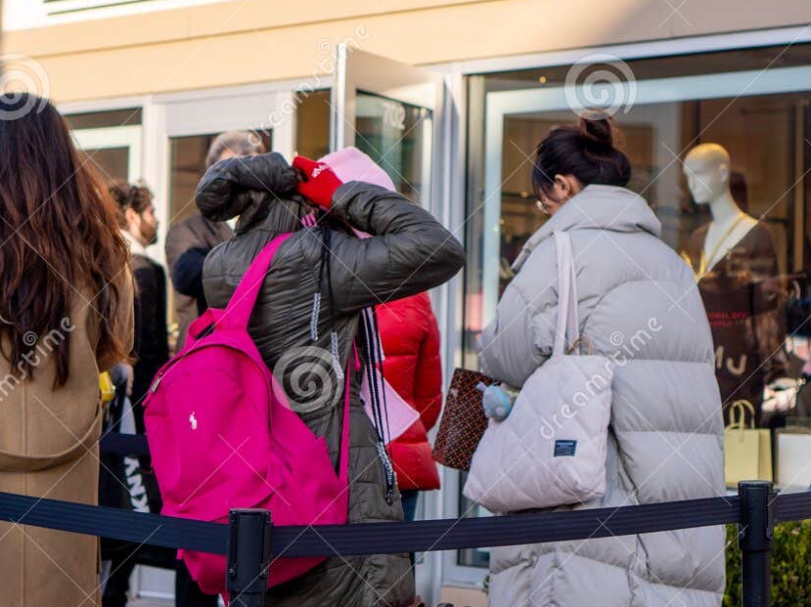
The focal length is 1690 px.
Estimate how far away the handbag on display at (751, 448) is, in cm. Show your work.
Opposite edges: (745, 399), (748, 480)
Real span ≈ 35.6 cm
Apparent span = √((748 - 745)² + (480 - 399)²) = 81 px
Distance from the camera = focal length × real span / apparent span = 1690 × 35.6 / 81 = 742.8 cm
